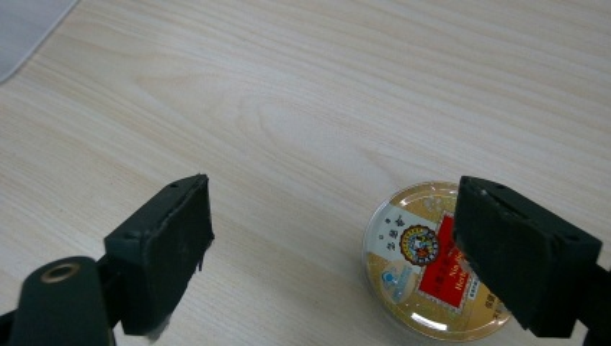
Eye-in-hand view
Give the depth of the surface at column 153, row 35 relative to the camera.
221 mm

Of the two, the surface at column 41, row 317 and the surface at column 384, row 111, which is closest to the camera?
the surface at column 41, row 317

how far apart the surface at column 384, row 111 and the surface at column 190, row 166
121 mm

